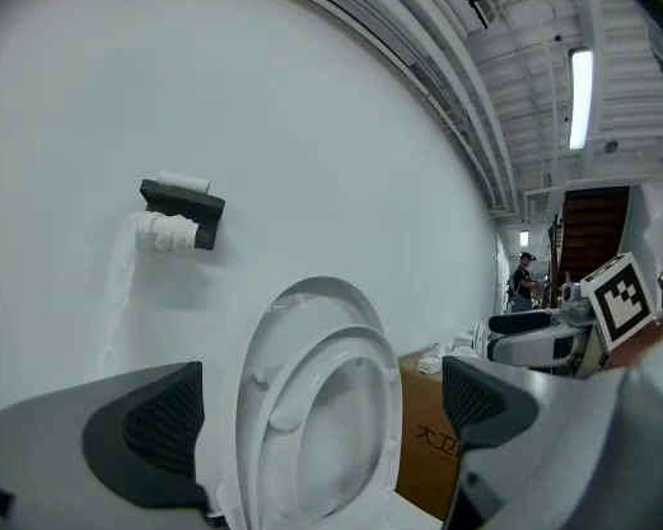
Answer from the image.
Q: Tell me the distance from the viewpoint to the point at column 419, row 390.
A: Close to 62.4 cm.
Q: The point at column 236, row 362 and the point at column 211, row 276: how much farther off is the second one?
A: by 19.4 cm
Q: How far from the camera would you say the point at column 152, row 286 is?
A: About 31.4 cm.
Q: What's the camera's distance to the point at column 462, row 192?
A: Looks like 163.3 cm.
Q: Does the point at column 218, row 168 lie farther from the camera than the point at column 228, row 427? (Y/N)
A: Y.
